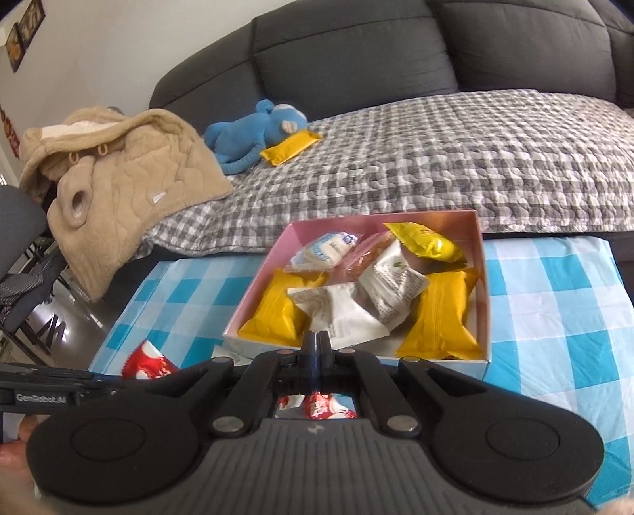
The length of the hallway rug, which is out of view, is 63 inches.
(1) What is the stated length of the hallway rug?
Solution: 63 inches.
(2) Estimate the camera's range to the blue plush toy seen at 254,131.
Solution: Approx. 67.1 cm
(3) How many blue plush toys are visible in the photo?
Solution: One.
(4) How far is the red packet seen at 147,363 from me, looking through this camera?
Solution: Approx. 18.8 cm
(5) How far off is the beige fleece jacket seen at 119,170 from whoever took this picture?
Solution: Approx. 69.8 cm
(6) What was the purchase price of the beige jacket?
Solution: The photo cannot show this.
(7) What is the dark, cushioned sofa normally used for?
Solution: Sitting or reclining.
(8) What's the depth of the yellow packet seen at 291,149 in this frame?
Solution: Approx. 59.6 cm
